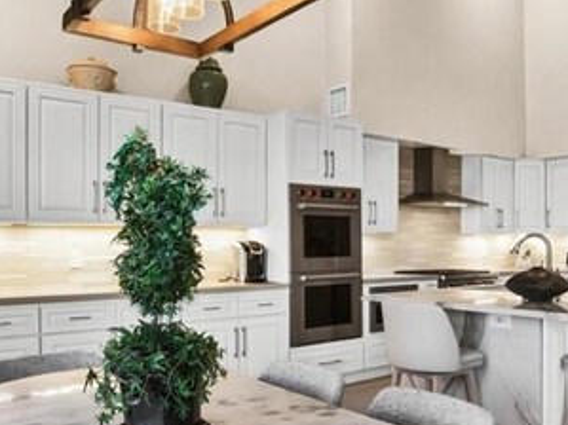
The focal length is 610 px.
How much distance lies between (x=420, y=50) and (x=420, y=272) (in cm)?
233

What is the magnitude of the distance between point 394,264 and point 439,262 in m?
0.79

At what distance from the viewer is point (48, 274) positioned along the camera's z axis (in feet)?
15.0

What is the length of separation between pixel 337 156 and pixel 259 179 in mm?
763

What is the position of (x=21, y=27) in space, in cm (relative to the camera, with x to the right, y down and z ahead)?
(-184, -130, 457)

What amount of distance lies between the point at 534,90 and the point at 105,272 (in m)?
5.45

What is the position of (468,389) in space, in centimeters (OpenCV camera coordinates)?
(102, 98, 321)

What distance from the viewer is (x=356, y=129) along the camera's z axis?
18.4 ft

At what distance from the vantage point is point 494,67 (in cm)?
712

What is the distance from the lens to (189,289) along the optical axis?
1.47 meters

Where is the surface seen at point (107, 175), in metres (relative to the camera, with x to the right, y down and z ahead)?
(-1.27, -0.26, 4.55)

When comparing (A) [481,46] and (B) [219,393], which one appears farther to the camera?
(A) [481,46]

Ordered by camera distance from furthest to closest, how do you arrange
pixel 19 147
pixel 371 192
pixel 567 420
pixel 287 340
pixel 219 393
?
pixel 371 192, pixel 287 340, pixel 19 147, pixel 567 420, pixel 219 393

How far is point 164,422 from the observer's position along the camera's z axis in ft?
4.57

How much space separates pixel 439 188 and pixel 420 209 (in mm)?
451

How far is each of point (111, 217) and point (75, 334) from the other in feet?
2.98

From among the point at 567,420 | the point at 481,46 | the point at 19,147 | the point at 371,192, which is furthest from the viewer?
the point at 481,46

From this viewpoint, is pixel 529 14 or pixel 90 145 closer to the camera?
pixel 90 145

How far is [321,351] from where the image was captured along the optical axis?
5213 mm

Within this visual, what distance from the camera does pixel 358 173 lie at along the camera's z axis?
18.4ft

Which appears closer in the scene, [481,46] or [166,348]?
[166,348]

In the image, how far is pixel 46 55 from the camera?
465 cm

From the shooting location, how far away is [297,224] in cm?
514
